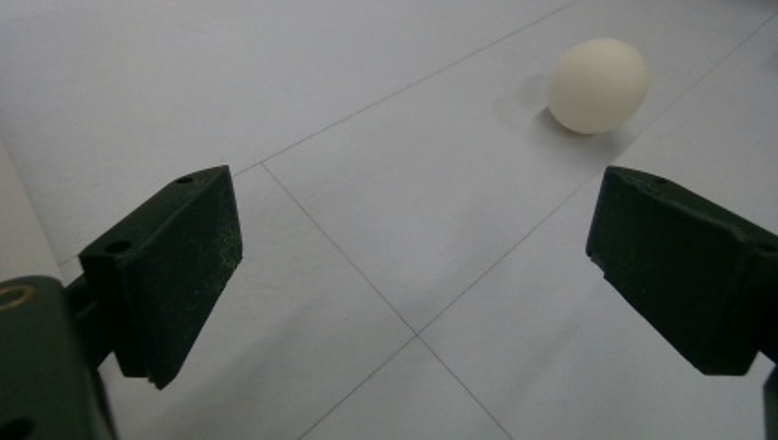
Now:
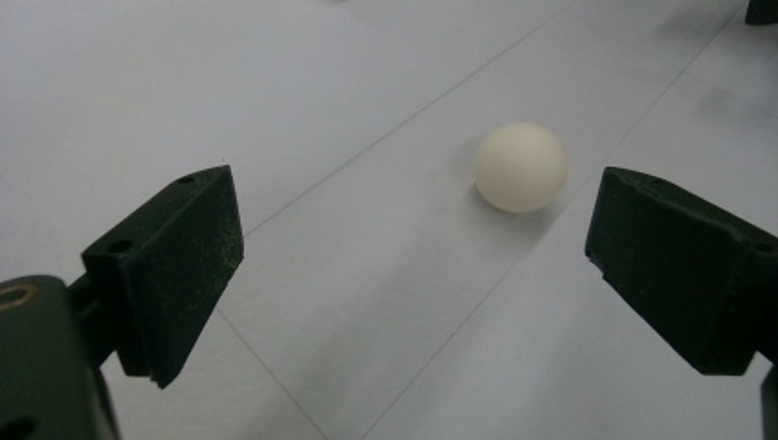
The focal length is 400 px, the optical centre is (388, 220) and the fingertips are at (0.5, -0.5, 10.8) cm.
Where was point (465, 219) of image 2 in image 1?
[534, 140]
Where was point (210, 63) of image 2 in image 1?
out of view
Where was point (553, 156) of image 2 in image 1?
[633, 73]
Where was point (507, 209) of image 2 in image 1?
[581, 131]
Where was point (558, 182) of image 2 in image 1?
[639, 100]
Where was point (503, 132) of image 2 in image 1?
[583, 47]
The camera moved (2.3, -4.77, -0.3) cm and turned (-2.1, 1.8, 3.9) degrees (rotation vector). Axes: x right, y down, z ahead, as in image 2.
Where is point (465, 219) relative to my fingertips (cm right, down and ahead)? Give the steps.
Same point in image 1: (534, 140)
Lens distortion: small
With the camera's turn undone = (534, 140) rotated by (2.1, -1.8, -3.9) degrees = (515, 116)
Parallax in y = 116 - 219 = -103 px
Pixels from centre = 116 - 220 = -104 px
Depth = (focal length · move down - pixels from centre · move ahead) / parallax = (400 · (-4.77) - (-104) · (-0.3)) / (-103) = (-1908 - 31.2) / (-103) = -1939.2 / (-103) = 18.8 cm
Right of the camera = (x - centre x) · depth / focal length = (465 - 388) · 18.8 / 400 = 3.6 cm
Down from the camera = (y - centre y) · depth / focal length = (219 - 220) · 18.8 / 400 = 0.0 cm
From the fingertips = (right, down, depth) - fingertips = (3.6, 0.0, 18.8) - (0.5, -0.5, 10.8) = (3.1, 0.5, 8.0) cm
Between the fingers? no
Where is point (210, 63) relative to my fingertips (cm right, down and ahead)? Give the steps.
Same point in image 1: out of view, so can't triangulate
Estimated depth ≈ 23.3 cm
Right of the camera = (x - centre x) · depth / focal length = (210 - 388) · 23.3 / 400 = -10.4 cm
Down from the camera = (y - centre y) · depth / focal length = (63 - 220) · 23.3 / 400 = -9.1 cm
From the fingertips = (right, down, depth) - fingertips = (-10.4, -9.1, 23.3) - (0.5, -0.5, 10.8) = (-10.9, -8.6, 12.5) cm
Between the fingers? no
